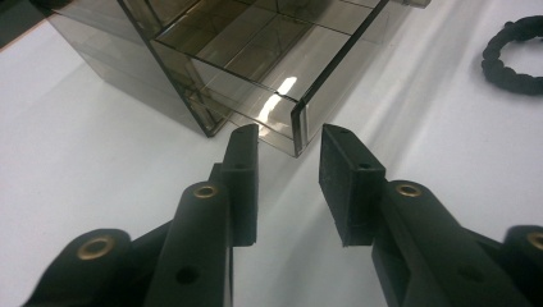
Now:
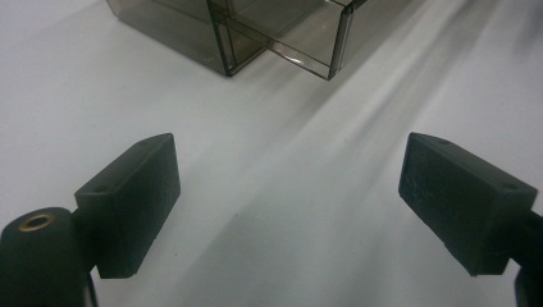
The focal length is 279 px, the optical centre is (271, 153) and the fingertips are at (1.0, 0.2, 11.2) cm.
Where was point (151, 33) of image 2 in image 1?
[136, 95]
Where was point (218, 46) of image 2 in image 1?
[192, 115]
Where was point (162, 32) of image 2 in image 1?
[144, 95]
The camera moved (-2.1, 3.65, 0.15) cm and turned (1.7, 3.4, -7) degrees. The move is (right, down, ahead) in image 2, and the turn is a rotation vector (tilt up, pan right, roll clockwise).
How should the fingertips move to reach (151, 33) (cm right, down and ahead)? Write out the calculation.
Same point in image 1: (136, 95)
Lens distortion: small
With the camera's turn undone = (136, 95) rotated by (-1.7, -3.4, 7) degrees = (124, 85)
Parallax in y = 85 - 33 = 52 px
Pixels from centre = 85 - 153 = -68 px
Depth = (focal length × move down - pixels from centre × move ahead) / parallax = (279 × 3.65 - (-68) × 0.15) / 52 = (1018.35 - (-10.2)) / 52 = 1028.55 / 52 = 19.8 cm
Right of the camera = (x - centre x) × depth / focal length = (151 - 271) × 19.8 / 279 = -8.5 cm
Down from the camera = (y - centre y) × depth / focal length = (33 - 153) × 19.8 / 279 = -8.5 cm
From the fingertips = (right, down, depth) - fingertips = (-8.5, -8.5, 19.8) - (1.0, 0.2, 11.2) = (-9.5, -8.7, 8.6) cm
Between the fingers? no
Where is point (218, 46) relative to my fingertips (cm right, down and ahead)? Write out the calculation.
Same point in image 1: (192, 115)
Lens distortion: small
With the camera's turn undone = (192, 115) rotated by (-1.7, -3.4, 7) degrees = (179, 112)
Parallax in y = 112 - 46 = 66 px
Pixels from centre = 112 - 153 = -41 px
Depth = (focal length × move down - pixels from centre × move ahead) / parallax = (279 × 3.65 - (-41) × 0.15) / 66 = (1018.35 - (-6.15)) / 66 = 1024.5 / 66 = 15.5 cm
Right of the camera = (x - centre x) × depth / focal length = (218 - 271) × 15.5 / 279 = -2.9 cm
Down from the camera = (y - centre y) × depth / focal length = (46 - 153) × 15.5 / 279 = -5.9 cm
From the fingertips = (right, down, depth) - fingertips = (-2.9, -5.9, 15.5) - (1.0, 0.2, 11.2) = (-3.9, -6.1, 4.3) cm
Between the fingers? no
